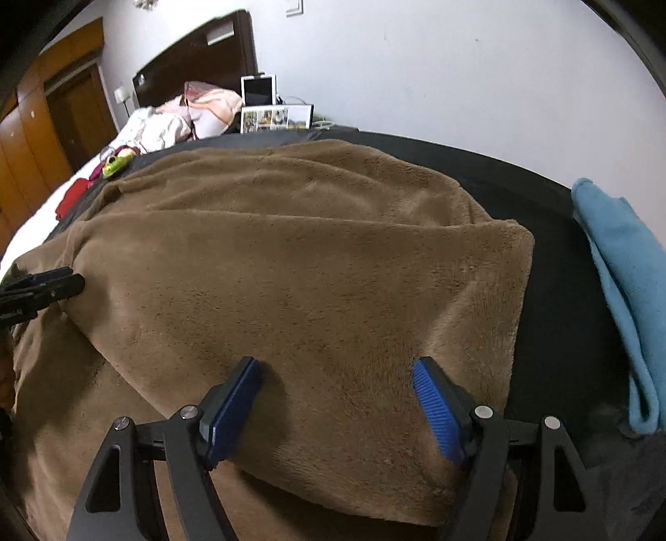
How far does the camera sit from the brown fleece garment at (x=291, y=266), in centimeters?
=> Around 14.0 centimeters.
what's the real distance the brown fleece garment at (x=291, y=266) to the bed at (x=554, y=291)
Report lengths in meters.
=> I get 0.200 meters.
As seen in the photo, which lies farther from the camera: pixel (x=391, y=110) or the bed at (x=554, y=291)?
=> I'd go with pixel (x=391, y=110).
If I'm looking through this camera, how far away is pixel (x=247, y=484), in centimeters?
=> The depth is 8.4 centimeters.
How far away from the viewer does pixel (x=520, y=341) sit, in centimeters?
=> Approximately 13.3 centimeters.
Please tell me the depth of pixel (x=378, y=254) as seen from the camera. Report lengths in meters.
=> It's 0.139 meters away.
